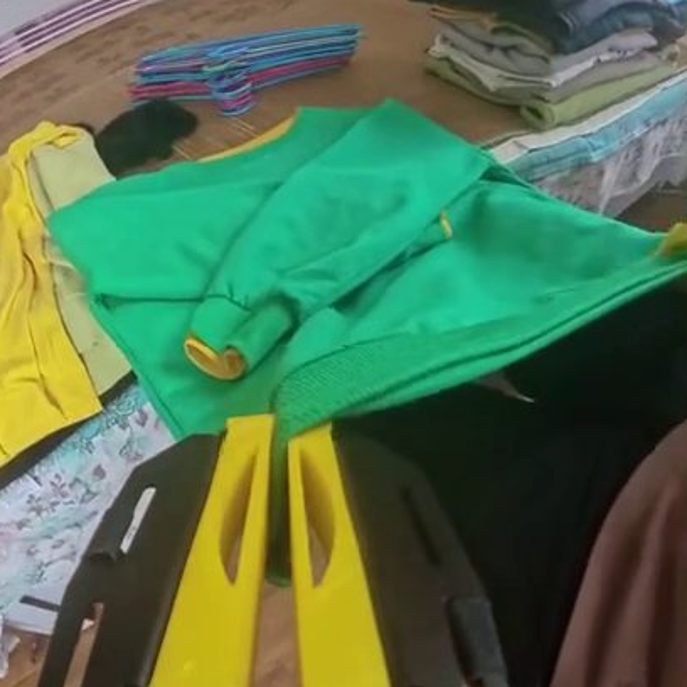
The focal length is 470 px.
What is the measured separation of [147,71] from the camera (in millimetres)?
905

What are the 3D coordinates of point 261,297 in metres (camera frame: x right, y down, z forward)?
(-0.081, -0.047, 0.471)

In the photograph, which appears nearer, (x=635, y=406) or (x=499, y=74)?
(x=635, y=406)

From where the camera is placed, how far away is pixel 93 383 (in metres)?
0.457

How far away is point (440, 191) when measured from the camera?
58.2 centimetres

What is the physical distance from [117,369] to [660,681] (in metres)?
0.517

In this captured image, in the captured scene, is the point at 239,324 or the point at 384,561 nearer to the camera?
the point at 384,561

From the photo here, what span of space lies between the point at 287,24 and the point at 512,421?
54.44 inches

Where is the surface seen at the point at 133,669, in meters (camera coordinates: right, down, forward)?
(-0.030, 0.047, 0.053)

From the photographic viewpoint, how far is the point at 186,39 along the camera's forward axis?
4.223ft

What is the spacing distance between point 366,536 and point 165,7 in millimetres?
2330

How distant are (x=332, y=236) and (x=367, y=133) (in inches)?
9.97

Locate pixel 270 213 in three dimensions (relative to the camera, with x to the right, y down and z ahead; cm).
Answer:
(-8.2, -15.2, 53.9)

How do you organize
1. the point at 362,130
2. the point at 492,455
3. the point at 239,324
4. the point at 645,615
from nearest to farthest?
the point at 645,615, the point at 492,455, the point at 239,324, the point at 362,130

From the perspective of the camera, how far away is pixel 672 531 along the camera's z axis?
215 millimetres

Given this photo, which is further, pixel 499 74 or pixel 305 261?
pixel 499 74

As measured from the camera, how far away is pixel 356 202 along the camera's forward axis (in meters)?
0.562

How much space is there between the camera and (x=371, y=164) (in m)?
0.626

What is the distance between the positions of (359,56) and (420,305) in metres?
0.781

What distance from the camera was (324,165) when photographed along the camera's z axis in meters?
0.621

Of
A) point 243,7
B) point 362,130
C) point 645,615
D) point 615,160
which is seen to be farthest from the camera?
point 243,7

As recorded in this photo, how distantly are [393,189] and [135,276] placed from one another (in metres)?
0.319

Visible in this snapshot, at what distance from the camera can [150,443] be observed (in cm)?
53.8
